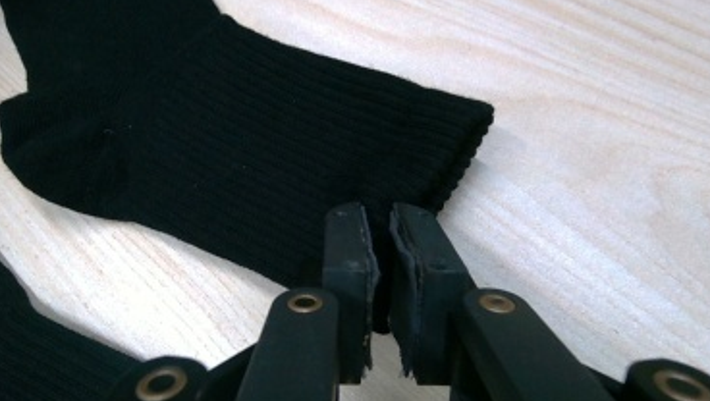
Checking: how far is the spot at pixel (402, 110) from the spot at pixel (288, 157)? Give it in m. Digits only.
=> 0.034
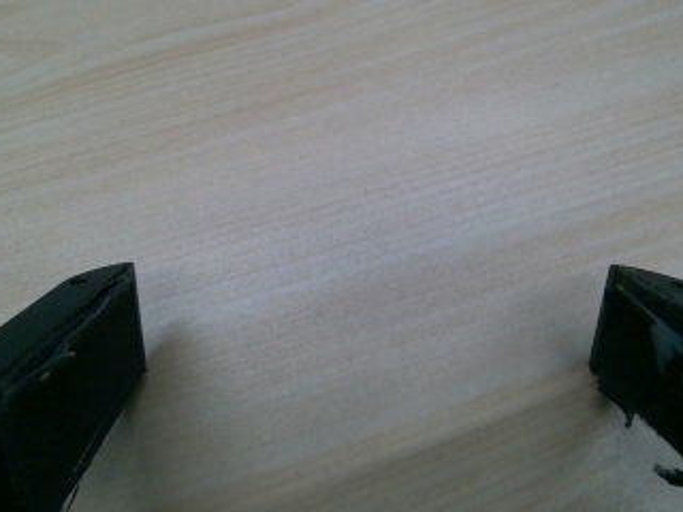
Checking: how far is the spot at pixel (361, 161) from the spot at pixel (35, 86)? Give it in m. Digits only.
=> 0.096
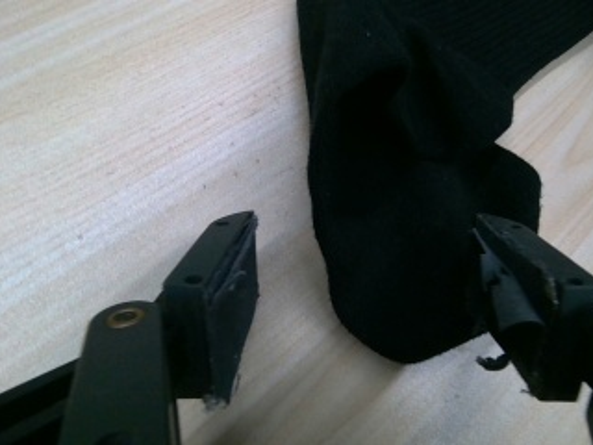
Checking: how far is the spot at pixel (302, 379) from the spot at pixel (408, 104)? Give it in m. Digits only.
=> 0.086
